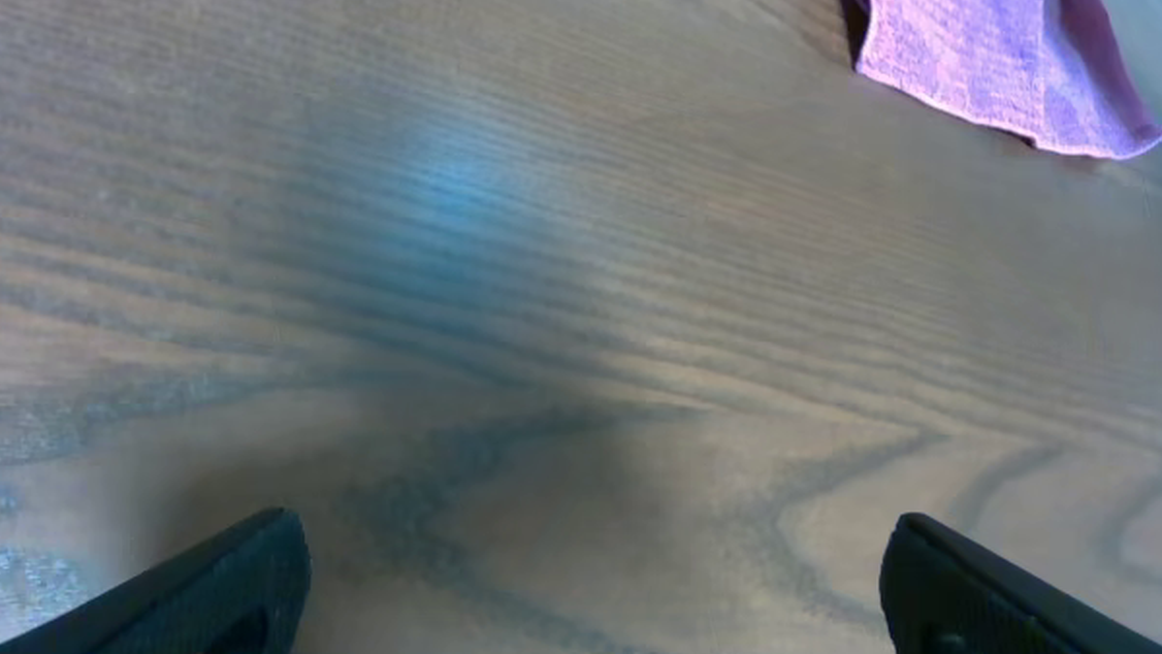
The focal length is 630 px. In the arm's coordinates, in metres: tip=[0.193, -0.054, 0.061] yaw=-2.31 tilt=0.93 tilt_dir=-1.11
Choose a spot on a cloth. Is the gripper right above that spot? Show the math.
Cloth: pixel (992, 43)
Spot straight below the gripper: (452, 555)
Error right in the picture ≈ 0.274 m
Error up in the picture ≈ 0.274 m
Picture right, in the arm's axes = (cos(yaw), sin(yaw)) = (cos(-2.31), sin(-2.31)) = (-0.674, -0.739)
Picture up, in the arm's axes = (-sin(yaw), cos(yaw)) = (0.739, -0.674)
Move = error right · picture right + error up · picture up = 0.274 · (-0.674, -0.739) + 0.274 · (0.739, -0.674) = (0.018, -0.387) m
Goal = tip + move = (0.193, -0.054) + (0.018, -0.387) = (0.211, -0.441) m
Length of the move = √(0.018² + (-0.387)²) = 0.387 m
Lined up (within 0.02 m)? 0.387 ≥ 0.02, so no
